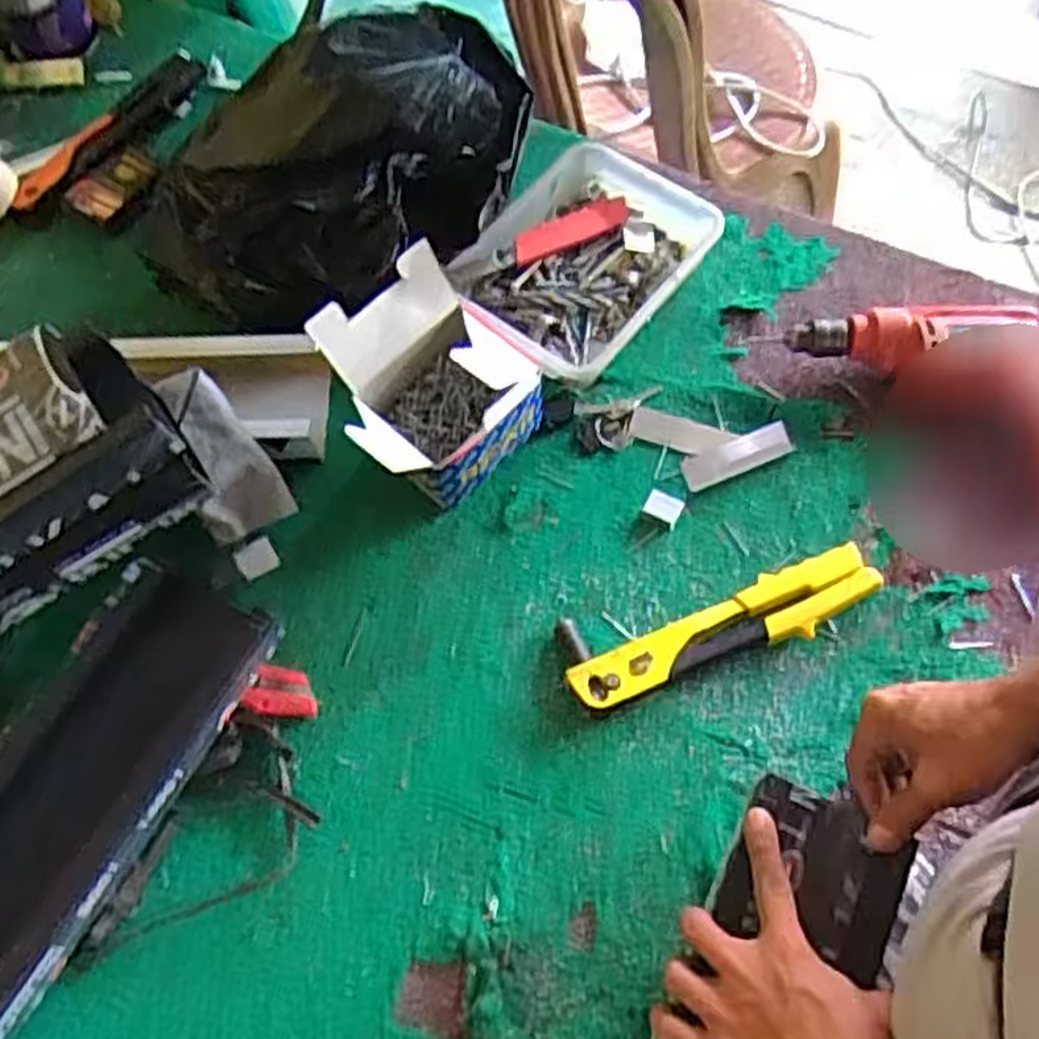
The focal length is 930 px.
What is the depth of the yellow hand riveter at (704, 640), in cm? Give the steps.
Opposite edges: (567, 687), (879, 572)
Real span ~ 25.3 cm
Span in the image = sqrt((879 - 567)**2 + (687 - 572)**2) = 333 px
Distance = focal length * real span / span in the image = 930 * 25.3 / 333 = 70.7 cm
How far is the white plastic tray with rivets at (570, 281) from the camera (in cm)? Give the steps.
Opposite edges: (655, 171), (503, 339)
Real span ~ 20.1 cm
Span in the image = sqrt((655 - 503)**2 + (339 - 171)**2) = 227 px
Distance = focal length * real span / span in the image = 930 * 20.1 / 227 = 82.3 cm
